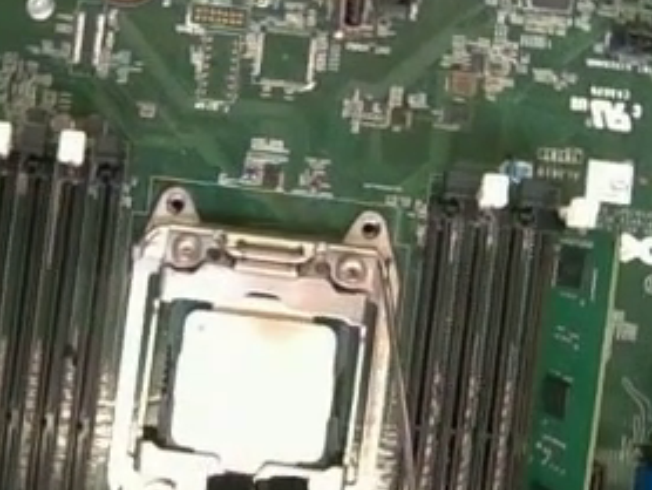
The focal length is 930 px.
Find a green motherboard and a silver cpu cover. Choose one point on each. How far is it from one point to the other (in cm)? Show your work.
Green motherboard: at (310, 64), depth: about 26.8 cm
Silver cpu cover: at (259, 334), depth: about 25.8 cm
Difference across the image: about 7.7 cm
Depth difference = 26.8 - 25.8 = 1.0 cm
Total distance = sqrt(difference across the image^2 + depth difference^2) = sqrt(7.7^2 + 1.0^2) = 7.8 cm
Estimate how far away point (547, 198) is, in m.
0.259
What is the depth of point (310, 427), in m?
0.257
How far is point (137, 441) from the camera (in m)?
0.261
